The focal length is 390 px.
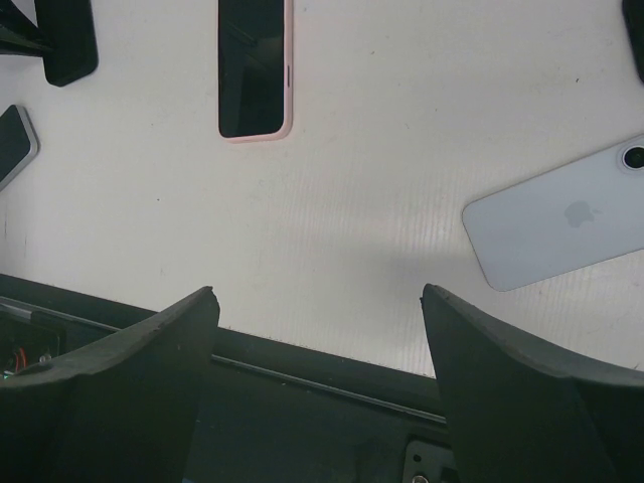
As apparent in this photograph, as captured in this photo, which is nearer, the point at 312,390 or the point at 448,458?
the point at 448,458

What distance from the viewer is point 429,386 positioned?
0.317 metres

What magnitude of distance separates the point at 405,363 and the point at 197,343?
0.771ft

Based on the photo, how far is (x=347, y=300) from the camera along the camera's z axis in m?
0.339

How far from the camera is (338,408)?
34.2 cm

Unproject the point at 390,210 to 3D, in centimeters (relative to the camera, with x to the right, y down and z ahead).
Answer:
(5.6, -3.0, 32.3)

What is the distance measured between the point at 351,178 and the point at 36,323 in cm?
43.4

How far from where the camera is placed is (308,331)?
1.158 feet

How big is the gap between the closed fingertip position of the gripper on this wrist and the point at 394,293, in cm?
18.6

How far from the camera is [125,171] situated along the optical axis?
1.397ft

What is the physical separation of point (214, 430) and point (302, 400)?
10.5cm

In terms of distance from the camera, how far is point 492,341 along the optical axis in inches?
3.54

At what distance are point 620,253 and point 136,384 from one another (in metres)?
0.300

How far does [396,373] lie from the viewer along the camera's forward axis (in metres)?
0.326

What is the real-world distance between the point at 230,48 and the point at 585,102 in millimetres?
296

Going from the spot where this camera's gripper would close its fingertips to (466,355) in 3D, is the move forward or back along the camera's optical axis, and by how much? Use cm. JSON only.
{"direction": "back", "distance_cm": 4.5}

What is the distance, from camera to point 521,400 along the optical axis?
0.075 m

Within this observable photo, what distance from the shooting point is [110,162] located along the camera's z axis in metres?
0.434

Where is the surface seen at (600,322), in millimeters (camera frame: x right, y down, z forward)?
(194, 53, 272)

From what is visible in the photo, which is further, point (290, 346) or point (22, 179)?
point (22, 179)

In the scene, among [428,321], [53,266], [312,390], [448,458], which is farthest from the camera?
[53,266]

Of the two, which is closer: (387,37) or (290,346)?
(387,37)

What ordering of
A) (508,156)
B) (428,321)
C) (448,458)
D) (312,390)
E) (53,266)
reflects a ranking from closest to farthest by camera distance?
1. (428,321)
2. (508,156)
3. (448,458)
4. (312,390)
5. (53,266)

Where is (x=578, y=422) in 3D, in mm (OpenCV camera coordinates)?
(39, 27, 59)

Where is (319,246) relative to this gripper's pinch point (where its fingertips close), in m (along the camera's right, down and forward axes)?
(-0.002, -0.018, 0.197)

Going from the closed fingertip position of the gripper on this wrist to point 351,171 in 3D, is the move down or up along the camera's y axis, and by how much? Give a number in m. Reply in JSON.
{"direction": "up", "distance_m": 0.081}

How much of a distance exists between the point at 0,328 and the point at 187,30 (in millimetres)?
430
